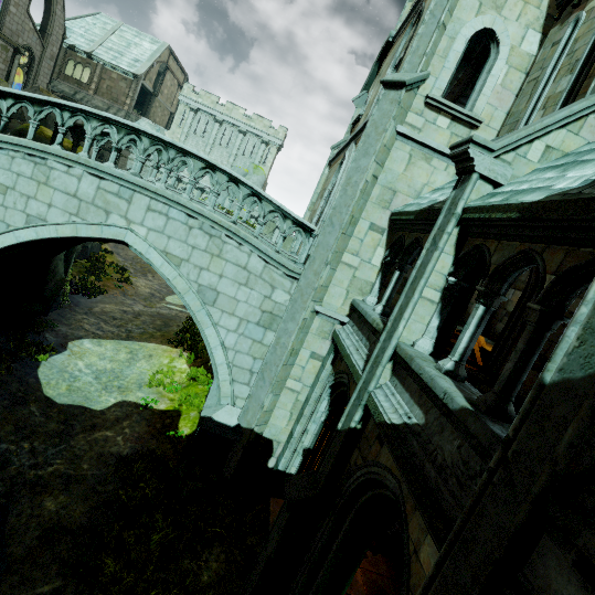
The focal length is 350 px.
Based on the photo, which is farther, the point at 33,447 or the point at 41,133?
the point at 41,133

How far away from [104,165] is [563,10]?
1099 cm

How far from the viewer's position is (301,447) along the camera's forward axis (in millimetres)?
9383

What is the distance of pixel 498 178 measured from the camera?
5.30m

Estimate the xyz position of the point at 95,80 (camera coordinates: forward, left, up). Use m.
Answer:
(38.54, 23.49, 25.26)

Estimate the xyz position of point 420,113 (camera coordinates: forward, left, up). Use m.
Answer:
(8.32, -2.92, 4.43)

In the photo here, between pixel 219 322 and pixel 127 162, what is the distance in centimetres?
4028

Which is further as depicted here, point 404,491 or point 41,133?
point 41,133

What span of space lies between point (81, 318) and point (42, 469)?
8.18m

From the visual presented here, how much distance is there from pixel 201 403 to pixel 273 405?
331cm

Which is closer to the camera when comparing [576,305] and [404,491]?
[404,491]

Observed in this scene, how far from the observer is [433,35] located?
7754mm

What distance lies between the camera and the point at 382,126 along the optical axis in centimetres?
799

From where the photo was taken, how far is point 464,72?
1101cm

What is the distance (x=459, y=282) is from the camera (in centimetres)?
554

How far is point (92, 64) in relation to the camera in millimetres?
38323

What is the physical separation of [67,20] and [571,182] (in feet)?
183

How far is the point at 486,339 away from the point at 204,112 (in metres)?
42.4

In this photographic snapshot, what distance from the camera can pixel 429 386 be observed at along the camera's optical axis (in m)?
4.58

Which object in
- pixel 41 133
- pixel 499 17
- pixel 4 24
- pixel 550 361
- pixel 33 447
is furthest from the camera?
pixel 4 24

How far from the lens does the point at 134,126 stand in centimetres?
823

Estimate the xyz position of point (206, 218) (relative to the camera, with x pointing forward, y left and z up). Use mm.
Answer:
(8663, 2286, 2009)

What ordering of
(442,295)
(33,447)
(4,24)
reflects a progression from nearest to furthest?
(442,295) → (33,447) → (4,24)
